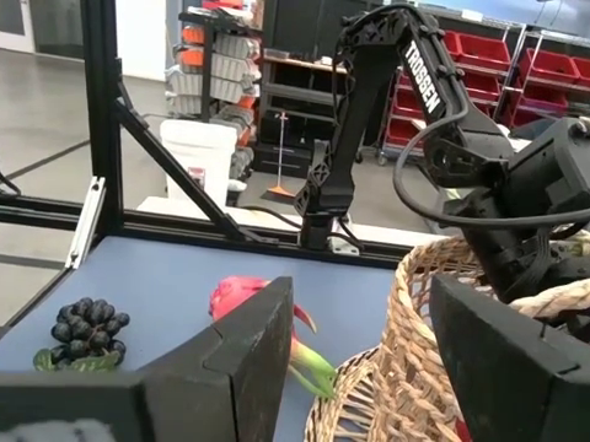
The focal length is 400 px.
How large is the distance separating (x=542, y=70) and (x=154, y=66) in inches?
172.18

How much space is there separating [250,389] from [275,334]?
0.057 feet

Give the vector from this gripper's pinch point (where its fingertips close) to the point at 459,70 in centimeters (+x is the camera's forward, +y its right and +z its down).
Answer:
(30.3, 15.7, -18.0)

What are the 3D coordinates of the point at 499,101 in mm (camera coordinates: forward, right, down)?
(3959, 2119, -1240)

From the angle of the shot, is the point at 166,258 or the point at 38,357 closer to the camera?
the point at 38,357

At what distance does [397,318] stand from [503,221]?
0.365 ft

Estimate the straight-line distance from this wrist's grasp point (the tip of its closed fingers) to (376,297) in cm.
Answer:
55.3

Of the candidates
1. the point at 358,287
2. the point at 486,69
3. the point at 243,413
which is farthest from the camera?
the point at 486,69

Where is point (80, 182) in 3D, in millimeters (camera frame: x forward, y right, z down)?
(2916, -1515, -274)

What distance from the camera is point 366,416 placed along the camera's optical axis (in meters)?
0.427

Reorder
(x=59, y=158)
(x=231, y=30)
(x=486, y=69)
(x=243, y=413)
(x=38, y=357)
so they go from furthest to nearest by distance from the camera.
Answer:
(x=486, y=69) > (x=59, y=158) > (x=231, y=30) > (x=38, y=357) > (x=243, y=413)

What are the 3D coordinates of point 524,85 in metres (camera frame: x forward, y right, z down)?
(3.823, 2.304, -1.365)

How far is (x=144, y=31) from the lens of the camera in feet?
15.756

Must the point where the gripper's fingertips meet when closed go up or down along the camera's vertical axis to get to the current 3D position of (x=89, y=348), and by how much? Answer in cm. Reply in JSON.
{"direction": "down", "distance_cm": 11.1}

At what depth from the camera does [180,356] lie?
0.210ft

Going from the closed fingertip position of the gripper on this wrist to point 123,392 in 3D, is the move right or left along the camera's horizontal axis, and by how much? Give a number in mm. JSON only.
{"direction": "left", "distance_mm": 33}

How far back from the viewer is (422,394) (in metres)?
0.266

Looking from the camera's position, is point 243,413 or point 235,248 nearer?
point 243,413

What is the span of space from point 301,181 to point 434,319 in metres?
3.589

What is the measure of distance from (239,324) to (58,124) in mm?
4584

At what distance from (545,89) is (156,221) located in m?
4.376

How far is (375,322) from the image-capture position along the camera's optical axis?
0.579m

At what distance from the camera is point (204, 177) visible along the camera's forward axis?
243.6 cm

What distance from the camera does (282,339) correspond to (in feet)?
0.289

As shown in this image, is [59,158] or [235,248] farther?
[59,158]

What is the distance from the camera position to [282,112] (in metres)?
3.798

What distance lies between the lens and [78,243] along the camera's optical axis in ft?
2.060
